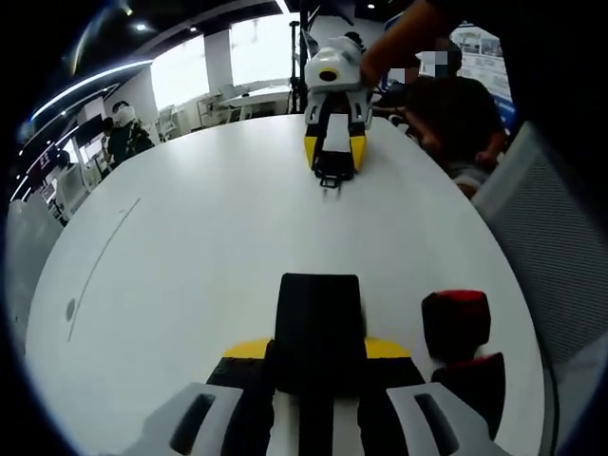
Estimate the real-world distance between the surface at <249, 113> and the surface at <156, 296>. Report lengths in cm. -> Around 222.3cm.
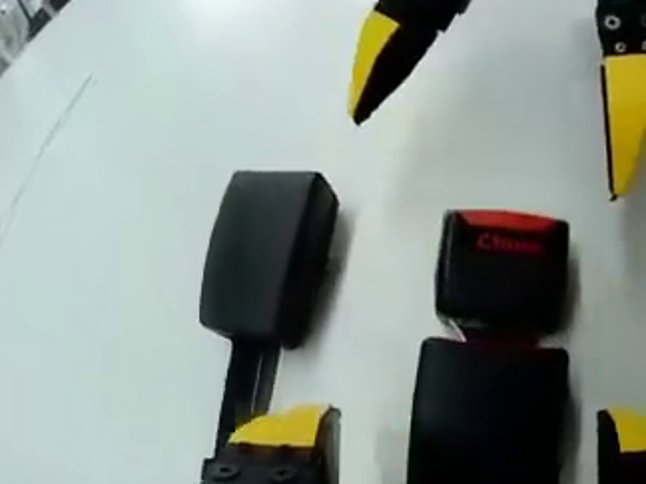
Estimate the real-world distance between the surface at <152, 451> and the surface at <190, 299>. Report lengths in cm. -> Around 8.1cm.
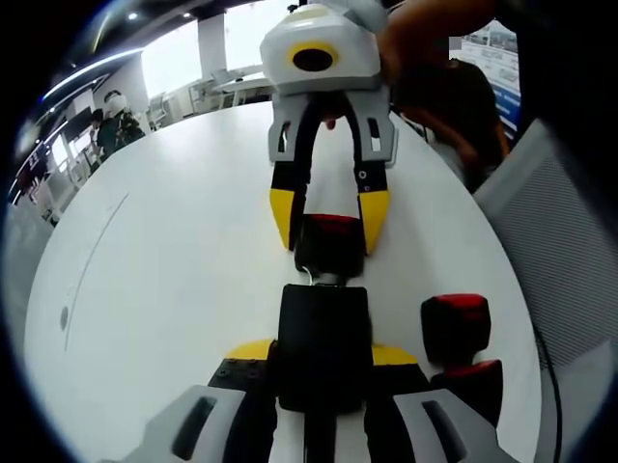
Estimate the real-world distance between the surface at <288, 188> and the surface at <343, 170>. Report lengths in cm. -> Around 12.0cm.
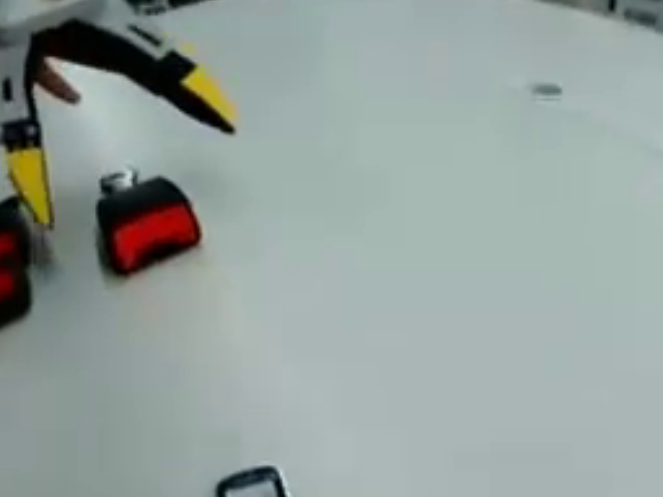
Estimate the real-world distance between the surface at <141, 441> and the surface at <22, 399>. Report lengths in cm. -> Around 7.3cm.
